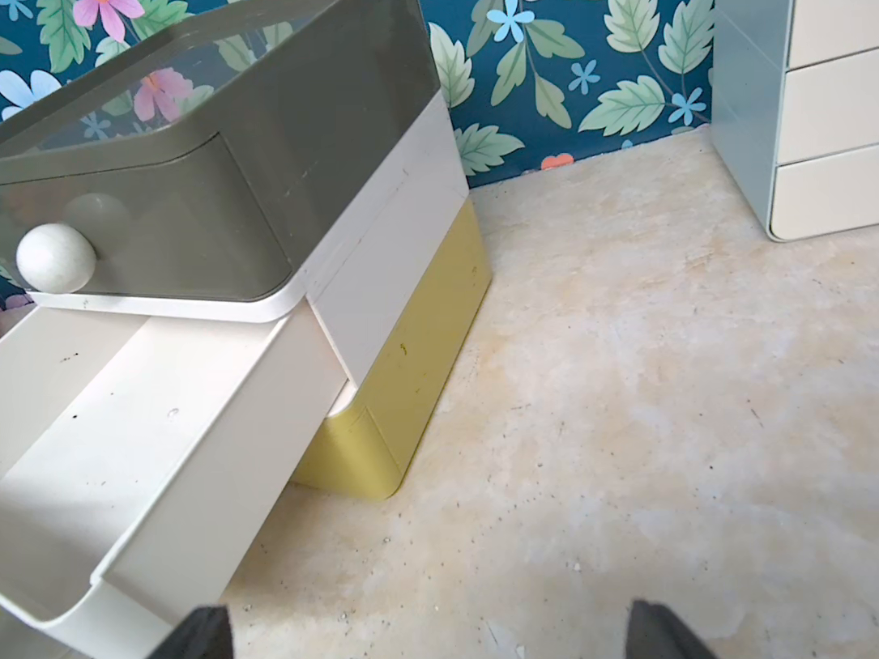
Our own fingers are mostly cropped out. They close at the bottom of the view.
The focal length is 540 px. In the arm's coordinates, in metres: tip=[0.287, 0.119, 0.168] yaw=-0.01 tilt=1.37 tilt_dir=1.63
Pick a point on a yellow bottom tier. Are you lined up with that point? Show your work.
Yellow bottom tier: pixel (410, 373)
Spot straight below the gripper: below the image
Offset right in the image ≈ -0.043 m
Offset up in the image ≈ 0.190 m
Image right, in the arm's axes = (cos(yaw), sin(yaw)) = (cos(-0.01), sin(-0.01)) = (1.000, -0.010)
Image up, in the arm's axes = (-sin(yaw), cos(yaw)) = (0.010, 1.000)
Move = offset right · image right + offset up · image up = -0.043 · (1.000, -0.010) + 0.190 · (0.010, 1.000) = (-0.041, 0.190) m
New position = tip + move = (0.287, 0.119) + (-0.041, 0.190) = (0.246, 0.309) m
Length of the move = √((-0.041)² + 0.190²) = 0.194 m
Lined up (within 0.02 m)? 0.194 ≥ 0.02, so no
